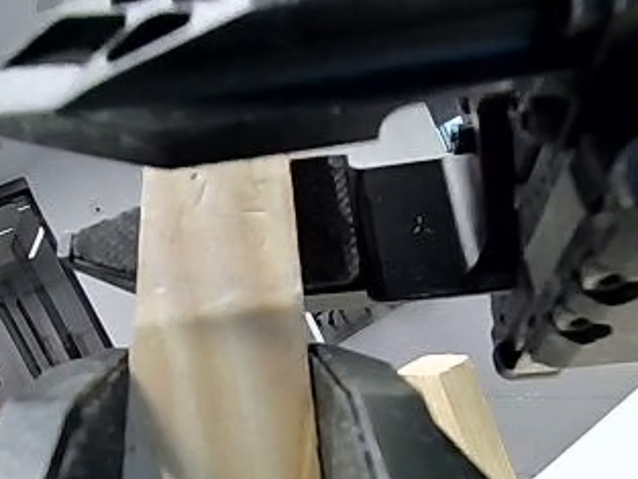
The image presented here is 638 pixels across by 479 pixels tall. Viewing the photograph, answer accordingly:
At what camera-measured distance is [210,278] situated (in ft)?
0.327

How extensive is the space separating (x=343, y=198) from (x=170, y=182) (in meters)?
0.051

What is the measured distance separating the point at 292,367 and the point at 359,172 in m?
0.074

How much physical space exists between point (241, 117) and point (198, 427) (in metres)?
0.045

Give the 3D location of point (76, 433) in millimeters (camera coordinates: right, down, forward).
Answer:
(-29, 23, 69)

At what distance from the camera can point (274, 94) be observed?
0.073m

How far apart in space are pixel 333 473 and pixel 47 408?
0.039 metres

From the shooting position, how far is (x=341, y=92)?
74mm

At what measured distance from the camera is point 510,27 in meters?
0.076

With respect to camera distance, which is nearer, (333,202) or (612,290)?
(612,290)

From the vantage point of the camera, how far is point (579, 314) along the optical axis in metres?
0.094

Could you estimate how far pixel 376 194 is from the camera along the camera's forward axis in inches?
6.14

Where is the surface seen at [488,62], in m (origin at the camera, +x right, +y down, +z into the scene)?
(0.019, -0.019, 0.077)

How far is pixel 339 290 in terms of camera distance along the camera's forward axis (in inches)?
5.74

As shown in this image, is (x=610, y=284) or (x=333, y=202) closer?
(x=610, y=284)

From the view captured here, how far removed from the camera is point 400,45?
0.242 ft

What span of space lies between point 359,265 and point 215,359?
6.2 cm

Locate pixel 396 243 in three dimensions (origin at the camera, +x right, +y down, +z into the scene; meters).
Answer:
(0.018, 0.001, 0.152)

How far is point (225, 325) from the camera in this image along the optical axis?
9.5 cm
